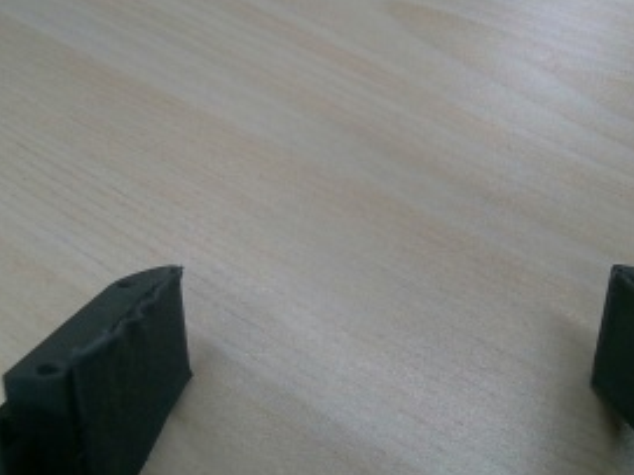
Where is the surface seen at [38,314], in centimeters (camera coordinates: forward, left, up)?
(11.1, 5.9, -1.7)

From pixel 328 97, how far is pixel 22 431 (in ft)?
0.349

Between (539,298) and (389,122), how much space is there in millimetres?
58

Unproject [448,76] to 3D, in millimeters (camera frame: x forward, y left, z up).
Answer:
(140, -36, 45)

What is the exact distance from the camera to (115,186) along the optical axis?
128 mm

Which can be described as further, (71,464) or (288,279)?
(288,279)

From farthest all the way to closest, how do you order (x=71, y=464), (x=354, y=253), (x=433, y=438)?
(x=354, y=253) > (x=433, y=438) > (x=71, y=464)

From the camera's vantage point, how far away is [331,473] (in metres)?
0.092

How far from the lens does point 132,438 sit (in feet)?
0.233

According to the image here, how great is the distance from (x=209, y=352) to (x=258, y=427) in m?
0.019

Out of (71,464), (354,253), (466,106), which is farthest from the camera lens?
(466,106)

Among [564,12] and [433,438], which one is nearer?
[433,438]

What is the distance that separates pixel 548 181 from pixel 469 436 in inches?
2.55

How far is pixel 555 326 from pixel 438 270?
2.7cm

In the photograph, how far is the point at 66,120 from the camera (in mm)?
141

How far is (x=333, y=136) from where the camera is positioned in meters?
0.132

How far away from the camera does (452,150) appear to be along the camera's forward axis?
0.418 feet

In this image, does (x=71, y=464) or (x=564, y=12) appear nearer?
(x=71, y=464)

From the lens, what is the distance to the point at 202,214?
0.399ft

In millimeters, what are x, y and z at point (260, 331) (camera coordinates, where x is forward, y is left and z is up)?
(106, 12, -20)

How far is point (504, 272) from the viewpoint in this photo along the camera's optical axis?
0.362 ft

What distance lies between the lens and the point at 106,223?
0.402ft

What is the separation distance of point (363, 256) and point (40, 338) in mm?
70
